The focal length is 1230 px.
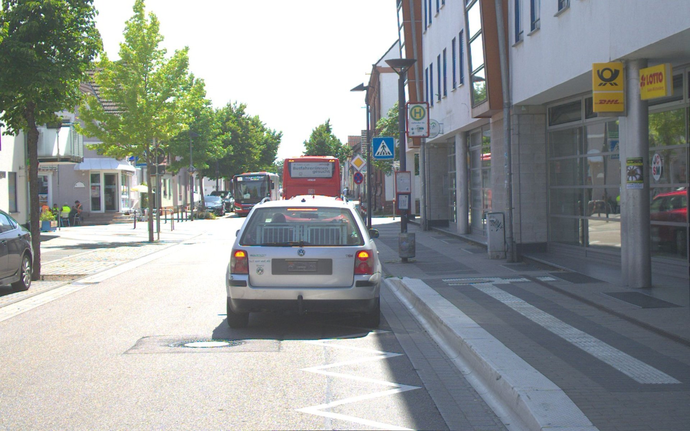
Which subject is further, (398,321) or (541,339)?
(398,321)

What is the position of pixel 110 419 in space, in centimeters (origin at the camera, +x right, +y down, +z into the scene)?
(-157, 140, 836)

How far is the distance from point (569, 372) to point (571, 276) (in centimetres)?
984

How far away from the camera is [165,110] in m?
41.9

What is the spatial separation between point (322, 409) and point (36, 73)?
1574cm

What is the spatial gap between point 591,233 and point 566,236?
51 centimetres

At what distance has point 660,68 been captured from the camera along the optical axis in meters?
17.4

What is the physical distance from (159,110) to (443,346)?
98.3 ft

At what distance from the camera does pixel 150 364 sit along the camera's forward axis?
1095cm

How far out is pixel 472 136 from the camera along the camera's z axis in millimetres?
36236

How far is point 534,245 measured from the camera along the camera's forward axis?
82.0ft

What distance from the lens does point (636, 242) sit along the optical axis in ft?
54.8

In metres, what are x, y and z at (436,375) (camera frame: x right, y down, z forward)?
(0.78, 1.37, 10.34)

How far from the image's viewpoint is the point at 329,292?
12781 millimetres

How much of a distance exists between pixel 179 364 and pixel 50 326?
13.7 feet

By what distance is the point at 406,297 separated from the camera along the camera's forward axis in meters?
18.4

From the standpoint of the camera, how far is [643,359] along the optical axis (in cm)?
1008

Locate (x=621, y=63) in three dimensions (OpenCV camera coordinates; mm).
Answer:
(3754, -1976, 16574)

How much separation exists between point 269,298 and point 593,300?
4636 mm

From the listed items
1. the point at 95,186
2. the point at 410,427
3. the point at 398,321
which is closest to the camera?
the point at 410,427

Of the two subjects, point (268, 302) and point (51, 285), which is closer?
point (268, 302)

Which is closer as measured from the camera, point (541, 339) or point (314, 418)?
point (314, 418)

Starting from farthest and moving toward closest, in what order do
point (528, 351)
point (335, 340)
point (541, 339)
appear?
point (335, 340) → point (541, 339) → point (528, 351)
